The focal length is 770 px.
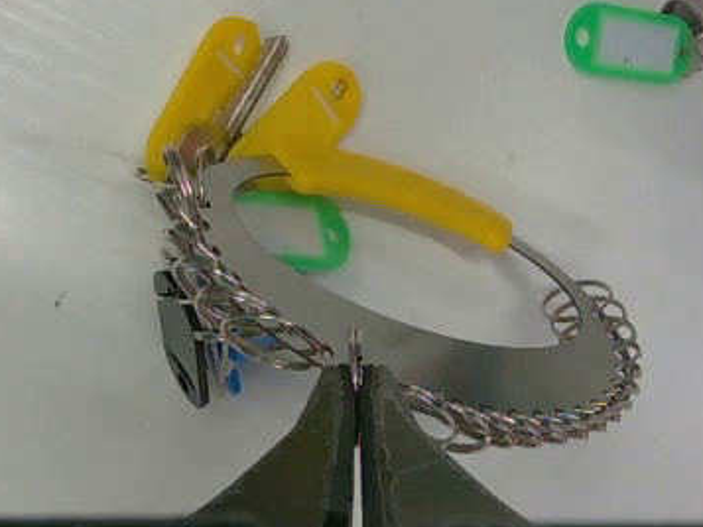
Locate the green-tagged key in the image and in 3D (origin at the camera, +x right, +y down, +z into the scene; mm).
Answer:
(637, 38), at (92, -73, 248)

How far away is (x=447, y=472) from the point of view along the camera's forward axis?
0.091 m

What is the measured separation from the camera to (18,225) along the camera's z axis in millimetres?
197

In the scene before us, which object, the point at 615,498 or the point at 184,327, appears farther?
the point at 615,498

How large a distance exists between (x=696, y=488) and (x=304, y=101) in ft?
0.744

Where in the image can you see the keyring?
(518,394)

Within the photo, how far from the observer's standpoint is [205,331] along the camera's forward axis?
0.184 meters

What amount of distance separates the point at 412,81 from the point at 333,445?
0.148 metres

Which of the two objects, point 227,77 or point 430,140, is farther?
point 430,140

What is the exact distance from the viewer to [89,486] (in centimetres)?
21.8

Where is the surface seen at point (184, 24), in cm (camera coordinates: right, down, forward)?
(-4.3, -6.1, 20.0)

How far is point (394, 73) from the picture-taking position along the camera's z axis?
8.77 inches

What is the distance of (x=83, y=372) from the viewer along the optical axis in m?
0.210

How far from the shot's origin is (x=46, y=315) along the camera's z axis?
204mm

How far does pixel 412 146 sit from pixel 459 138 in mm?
16

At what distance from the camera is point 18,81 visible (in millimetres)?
190

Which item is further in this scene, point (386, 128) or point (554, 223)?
point (554, 223)

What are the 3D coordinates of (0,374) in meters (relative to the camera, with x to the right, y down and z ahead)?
(-0.092, 0.029, 0.203)

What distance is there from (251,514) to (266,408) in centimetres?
15.6
